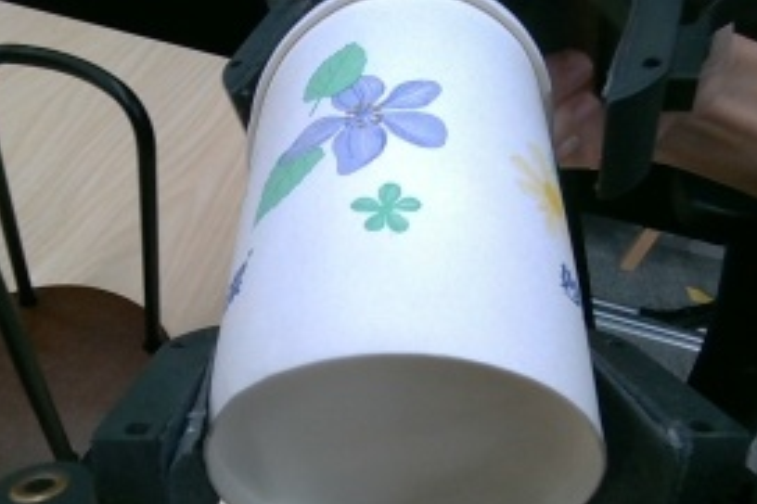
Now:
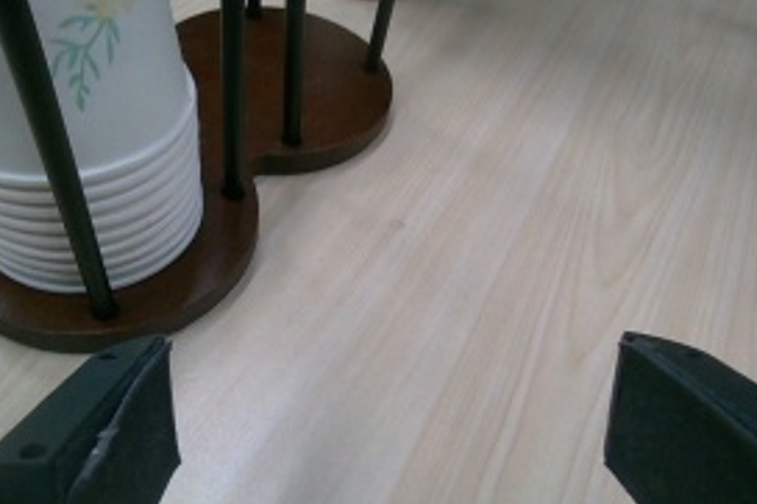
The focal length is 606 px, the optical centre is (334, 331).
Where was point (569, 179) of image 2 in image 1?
hidden
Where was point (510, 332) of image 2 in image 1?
out of view
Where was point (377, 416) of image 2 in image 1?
out of view
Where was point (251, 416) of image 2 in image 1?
out of view
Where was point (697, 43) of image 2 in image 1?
hidden
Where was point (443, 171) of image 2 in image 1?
hidden
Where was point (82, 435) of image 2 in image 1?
on the gripper
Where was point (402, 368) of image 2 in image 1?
out of view
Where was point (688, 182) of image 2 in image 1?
hidden
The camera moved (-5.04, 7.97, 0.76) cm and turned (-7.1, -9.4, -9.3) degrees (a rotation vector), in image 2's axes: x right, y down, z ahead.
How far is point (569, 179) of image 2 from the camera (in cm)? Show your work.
Same point in image 1: hidden, so can't triangulate
Depth by eye ≈ 26.2 cm
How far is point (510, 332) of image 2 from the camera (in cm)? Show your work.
Same point in image 1: out of view, so can't triangulate
Depth by eye ≈ 21.0 cm
